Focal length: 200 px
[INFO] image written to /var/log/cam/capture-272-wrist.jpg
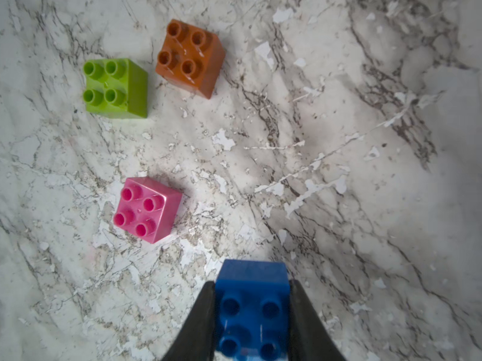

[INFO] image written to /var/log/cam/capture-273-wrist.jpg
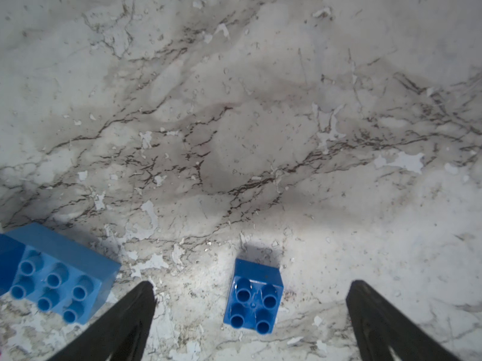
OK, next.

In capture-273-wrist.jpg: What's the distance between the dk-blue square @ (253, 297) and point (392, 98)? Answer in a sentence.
Measured in 3D, the distance from the dk-blue square @ (253, 297) to point (392, 98) is 14.5 cm.

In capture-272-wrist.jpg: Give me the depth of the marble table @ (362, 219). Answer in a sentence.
Measured from the camera, the marble table @ (362, 219) is 12.5 cm away.

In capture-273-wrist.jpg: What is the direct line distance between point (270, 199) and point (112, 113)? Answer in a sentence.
The vector from point (270, 199) to point (112, 113) has a length of 11.3 cm.

